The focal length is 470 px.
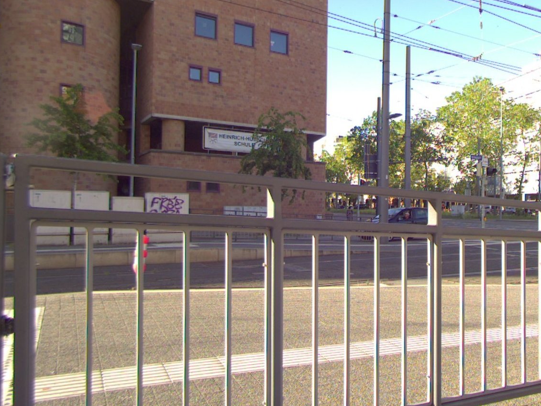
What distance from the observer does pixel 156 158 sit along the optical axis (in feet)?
96.5

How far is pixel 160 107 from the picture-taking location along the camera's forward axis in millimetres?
29517

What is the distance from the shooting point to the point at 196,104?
30438mm

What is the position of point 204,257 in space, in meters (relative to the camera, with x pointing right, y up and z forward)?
(-1.51, -1.25, 11.60)

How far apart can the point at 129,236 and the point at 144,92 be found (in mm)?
18896

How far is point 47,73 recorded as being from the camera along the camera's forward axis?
2715 centimetres

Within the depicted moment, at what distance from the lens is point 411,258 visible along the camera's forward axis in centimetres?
1153

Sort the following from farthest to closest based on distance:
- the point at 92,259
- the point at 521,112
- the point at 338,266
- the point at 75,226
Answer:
1. the point at 521,112
2. the point at 75,226
3. the point at 92,259
4. the point at 338,266

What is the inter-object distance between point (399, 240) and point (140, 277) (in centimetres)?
1107

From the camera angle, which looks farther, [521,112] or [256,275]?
[521,112]

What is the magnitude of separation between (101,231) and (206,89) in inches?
743

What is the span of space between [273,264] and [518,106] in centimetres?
5838

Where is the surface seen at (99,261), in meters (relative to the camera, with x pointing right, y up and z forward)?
(-3.57, -1.19, 10.77)

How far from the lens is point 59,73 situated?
89.6ft

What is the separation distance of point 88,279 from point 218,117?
23.3 meters

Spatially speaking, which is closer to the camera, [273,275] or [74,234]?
[273,275]

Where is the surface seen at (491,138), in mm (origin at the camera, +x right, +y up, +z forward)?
(30279, 8575, 60914)

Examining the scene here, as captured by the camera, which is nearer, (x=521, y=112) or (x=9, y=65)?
(x=9, y=65)

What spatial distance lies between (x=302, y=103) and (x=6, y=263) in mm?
25890

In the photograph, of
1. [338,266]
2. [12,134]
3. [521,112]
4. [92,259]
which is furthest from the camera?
[521,112]

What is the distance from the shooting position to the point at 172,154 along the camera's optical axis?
97.8 ft

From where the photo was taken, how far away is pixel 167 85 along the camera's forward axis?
2966 cm

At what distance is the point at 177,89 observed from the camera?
2991 centimetres
